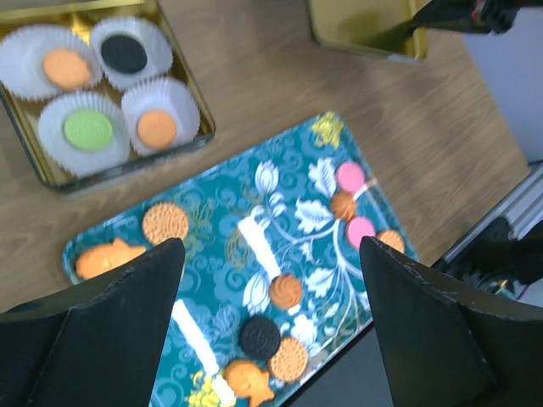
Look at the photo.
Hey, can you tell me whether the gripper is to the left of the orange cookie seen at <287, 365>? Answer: yep
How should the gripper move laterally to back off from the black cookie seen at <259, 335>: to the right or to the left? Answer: right
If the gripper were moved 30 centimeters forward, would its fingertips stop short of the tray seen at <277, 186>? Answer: nope
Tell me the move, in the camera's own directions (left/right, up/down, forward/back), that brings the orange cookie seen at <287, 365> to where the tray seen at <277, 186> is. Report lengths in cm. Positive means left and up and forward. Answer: (1.0, 20.7, 4.6)
